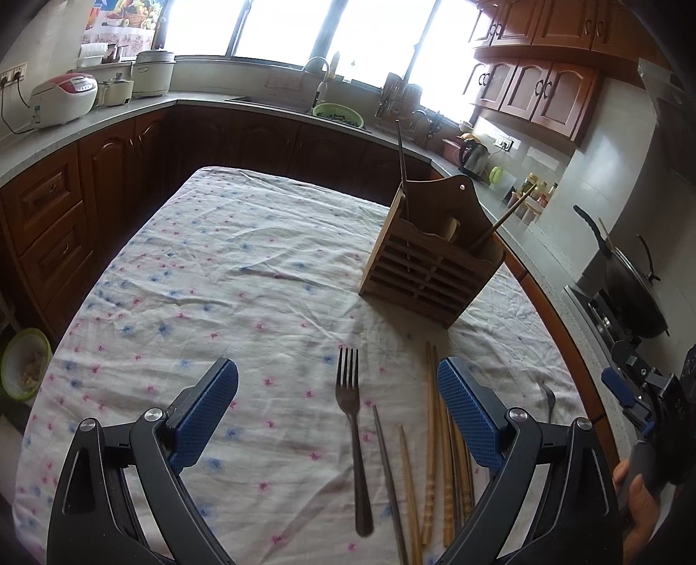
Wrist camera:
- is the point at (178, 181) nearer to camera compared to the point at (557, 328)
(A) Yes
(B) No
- B
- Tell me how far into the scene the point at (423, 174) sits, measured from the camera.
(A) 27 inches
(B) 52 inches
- B
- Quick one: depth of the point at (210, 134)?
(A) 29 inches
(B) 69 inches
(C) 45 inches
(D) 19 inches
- C
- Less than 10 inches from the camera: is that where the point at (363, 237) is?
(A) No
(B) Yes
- A
